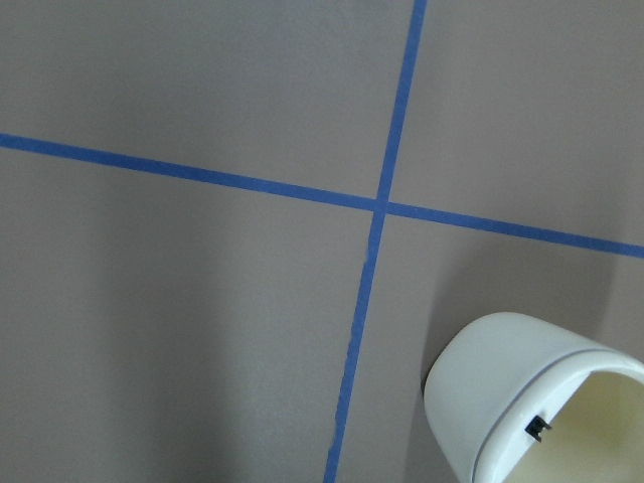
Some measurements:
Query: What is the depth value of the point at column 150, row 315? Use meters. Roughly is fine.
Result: 0.37 meters
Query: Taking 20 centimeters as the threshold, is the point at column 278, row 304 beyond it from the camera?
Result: Yes
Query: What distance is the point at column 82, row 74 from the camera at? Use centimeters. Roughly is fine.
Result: 35 centimeters
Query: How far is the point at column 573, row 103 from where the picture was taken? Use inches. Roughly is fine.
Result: 15 inches
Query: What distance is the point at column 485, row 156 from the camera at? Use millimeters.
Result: 378 millimeters
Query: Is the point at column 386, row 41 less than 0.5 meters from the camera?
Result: Yes
